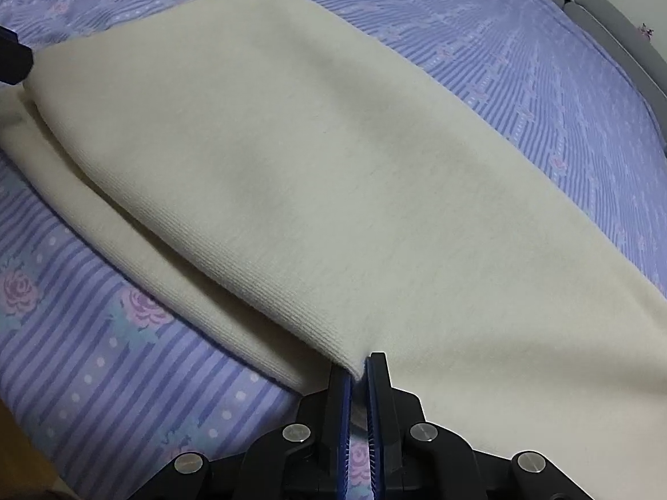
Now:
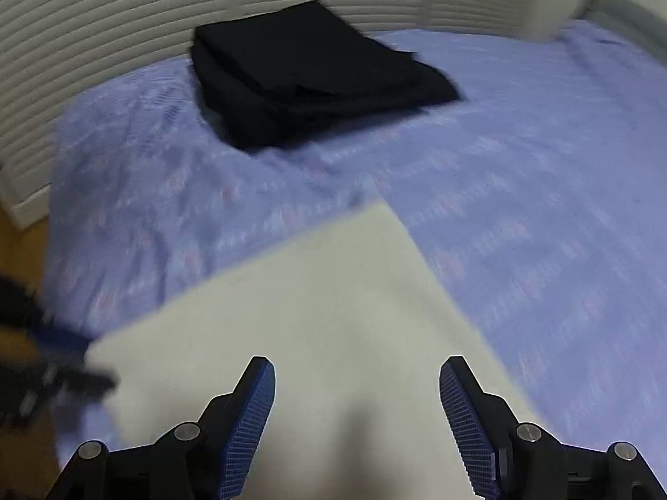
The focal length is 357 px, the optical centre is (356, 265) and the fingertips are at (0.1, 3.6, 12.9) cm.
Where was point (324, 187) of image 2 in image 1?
out of view
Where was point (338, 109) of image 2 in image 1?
out of view
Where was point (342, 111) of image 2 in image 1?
out of view
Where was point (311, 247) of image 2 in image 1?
[205, 4]
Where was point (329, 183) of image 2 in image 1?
out of view
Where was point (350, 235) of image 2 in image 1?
out of view
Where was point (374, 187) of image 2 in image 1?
out of view
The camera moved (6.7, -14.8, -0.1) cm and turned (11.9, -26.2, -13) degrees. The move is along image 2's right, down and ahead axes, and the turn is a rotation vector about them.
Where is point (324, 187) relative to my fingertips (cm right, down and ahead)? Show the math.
Match in image 1: out of view, so can't triangulate
Estimated depth ≈ 30.2 cm
Right of the camera ≈ -2.7 cm
Down from the camera ≈ -6.8 cm
From the fingertips = (right, down, depth) - fingertips = (-2.7, -6.8, 30.2) - (0.1, 3.6, 12.9) = (-2.8, -10.4, 17.3) cm
Would closing now pinch that exact spot? no
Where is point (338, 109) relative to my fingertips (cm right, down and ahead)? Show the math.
Match in image 1: out of view, so can't triangulate
Estimated depth ≈ 31.8 cm
Right of the camera ≈ -1.7 cm
Down from the camera ≈ -15.0 cm
From the fingertips = (right, down, depth) - fingertips = (-1.7, -15.0, 31.8) - (0.1, 3.6, 12.9) = (-1.8, -18.6, 18.9) cm
Would closing now pinch that exact spot? no
